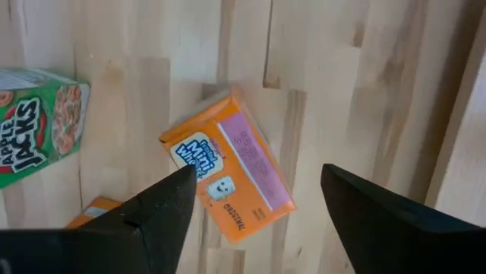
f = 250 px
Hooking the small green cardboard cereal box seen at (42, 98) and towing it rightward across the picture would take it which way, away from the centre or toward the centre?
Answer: Toward the centre.
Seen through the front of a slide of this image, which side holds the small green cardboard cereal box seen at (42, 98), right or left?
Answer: Left.
